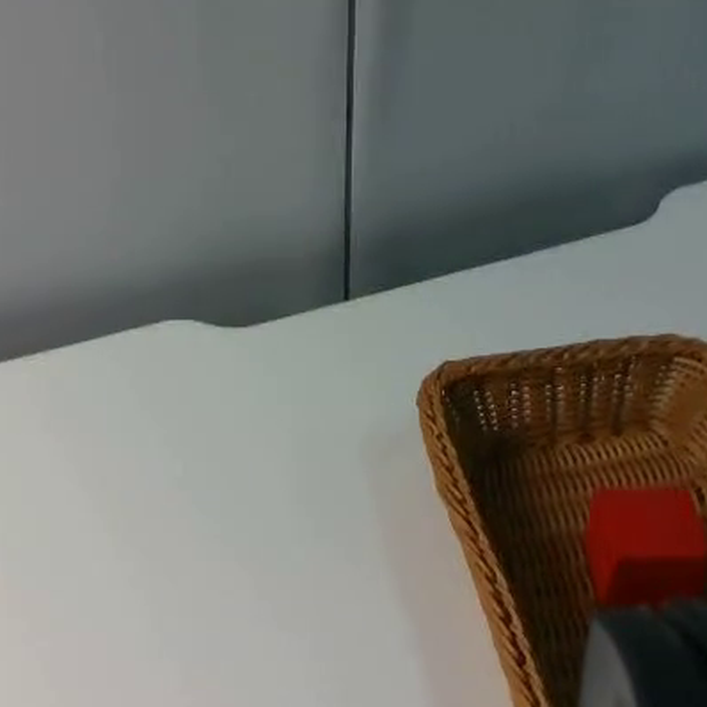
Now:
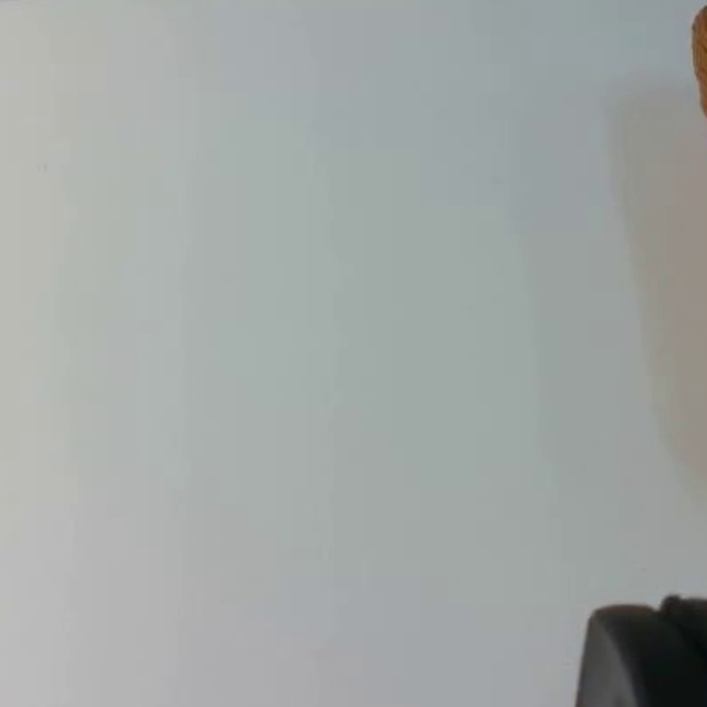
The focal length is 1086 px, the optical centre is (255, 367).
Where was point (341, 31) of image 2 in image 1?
[116, 406]
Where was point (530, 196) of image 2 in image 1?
[310, 569]
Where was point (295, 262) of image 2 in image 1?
[109, 687]
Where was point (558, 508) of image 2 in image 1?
out of view
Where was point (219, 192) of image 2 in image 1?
[25, 618]
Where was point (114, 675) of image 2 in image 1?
out of view
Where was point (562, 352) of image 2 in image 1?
out of view
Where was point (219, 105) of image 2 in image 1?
[12, 513]
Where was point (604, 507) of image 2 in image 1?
out of view
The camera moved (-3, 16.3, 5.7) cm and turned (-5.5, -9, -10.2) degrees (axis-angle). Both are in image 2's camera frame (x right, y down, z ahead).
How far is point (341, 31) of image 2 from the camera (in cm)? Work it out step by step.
Match in image 1: (116, 406)
Lens distortion: small
Without the rotation = (116, 406) rotated by (5.5, 9, 10.2) degrees = (291, 292)
Shift in y = 292 - 31 = 261 px
Pixels from centre = 292 - 367 = -75 px
Depth = (focal length * move down - pixels from centre * move ahead) / shift = (1086 * 16.3 - (-75) * 5.7) / 261 = (17701.8 - (-427.5)) / 261 = 18129.3 / 261 = 69.5 cm
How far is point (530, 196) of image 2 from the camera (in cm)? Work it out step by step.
Match in image 1: (310, 569)
Lens distortion: small
Without the rotation = (310, 569) rotated by (5.5, 9, 10.2) degrees = (453, 487)
Shift in y = 487 - 196 = 291 px
Pixels from centre = 487 - 367 = 120 px
Depth = (focal length * move down - pixels from centre * move ahead) / shift = (1086 * 16.3 - 120 * 5.7) / 291 = (17701.8 - 684) / 291 = 17017.8 / 291 = 58.5 cm
